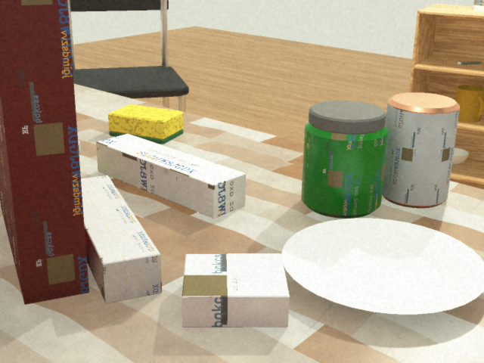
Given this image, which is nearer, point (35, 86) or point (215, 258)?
point (35, 86)

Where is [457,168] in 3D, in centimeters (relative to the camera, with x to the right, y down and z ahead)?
(67.6, -4.1, 214.8)

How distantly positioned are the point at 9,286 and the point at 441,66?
1720 mm

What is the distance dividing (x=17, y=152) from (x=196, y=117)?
1.845 feet

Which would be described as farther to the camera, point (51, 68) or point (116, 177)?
point (116, 177)

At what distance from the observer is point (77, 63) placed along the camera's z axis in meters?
5.124

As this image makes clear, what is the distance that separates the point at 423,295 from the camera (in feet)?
1.823

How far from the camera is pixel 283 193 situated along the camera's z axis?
764 millimetres

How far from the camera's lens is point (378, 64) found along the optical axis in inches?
207.57

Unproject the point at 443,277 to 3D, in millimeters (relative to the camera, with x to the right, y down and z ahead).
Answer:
(170, 82, 580)

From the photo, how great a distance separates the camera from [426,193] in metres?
0.722

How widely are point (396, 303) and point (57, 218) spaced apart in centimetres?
27.0

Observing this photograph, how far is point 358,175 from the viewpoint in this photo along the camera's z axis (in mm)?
682

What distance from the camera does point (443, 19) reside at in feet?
7.034

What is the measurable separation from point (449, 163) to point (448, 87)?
156.8 centimetres

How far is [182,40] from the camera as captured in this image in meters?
6.147

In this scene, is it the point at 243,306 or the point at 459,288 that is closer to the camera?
the point at 243,306
